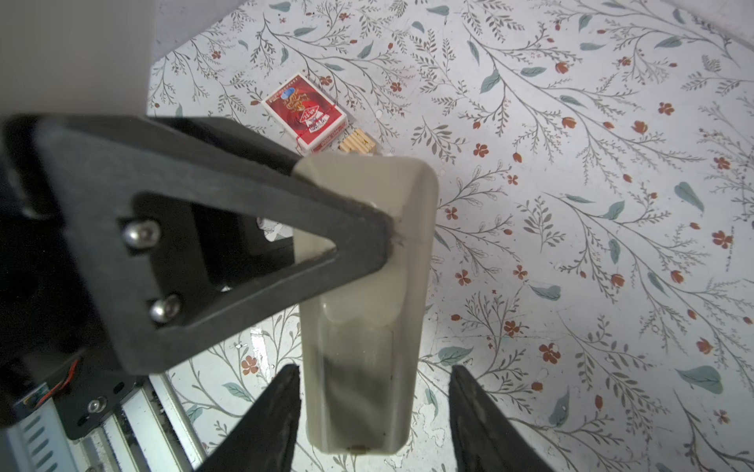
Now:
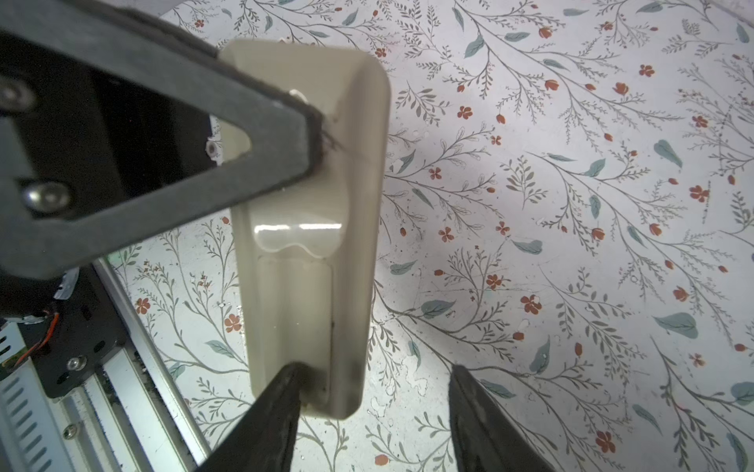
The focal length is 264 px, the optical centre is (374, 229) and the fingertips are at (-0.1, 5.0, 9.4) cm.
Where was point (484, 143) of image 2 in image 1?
[500, 183]
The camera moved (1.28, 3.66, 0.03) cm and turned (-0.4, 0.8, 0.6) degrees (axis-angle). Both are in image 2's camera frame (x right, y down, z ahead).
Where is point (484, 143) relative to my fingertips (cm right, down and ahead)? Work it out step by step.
Match in image 1: (500, 183)
Lens distortion: small, but non-square pixels can throw off triangulation
Estimated depth ≈ 28.4 cm
Right of the camera ≈ 11.8 cm
Down from the camera ≈ -8.6 cm
From the fingertips = (right, down, depth) - fingertips = (11.8, -8.6, 28.4) - (-0.1, 5.0, 9.4) = (11.9, -13.6, 19.0) cm
Is that point where the fingertips would close? no
